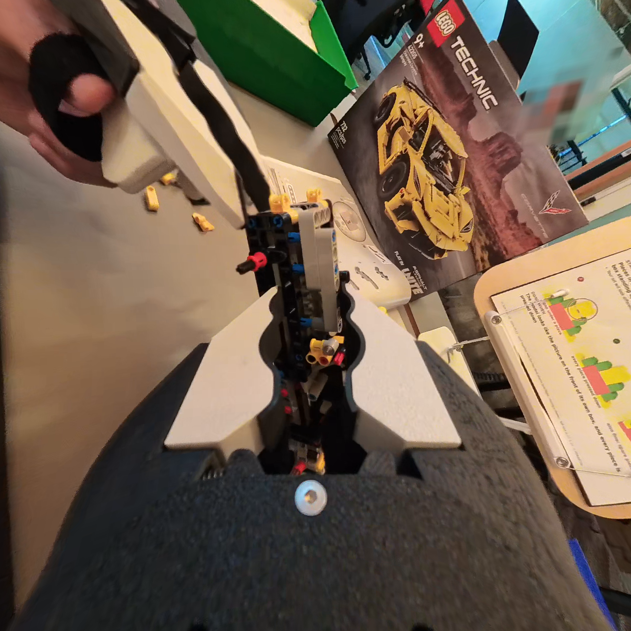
Along the camera's viewing axis, the point at (146,267) is nine inches out.
Relative to the camera, the point at (596,28) sits at a depth of one hundred eleven inches.
The depth of the point at (303,356) is six inches.
The z-distance from the camera to the point at (363,79) is one hundred fifteen inches.
From the camera's viewpoint, the farther of the point at (251,161) and the point at (343,180) is the point at (343,180).
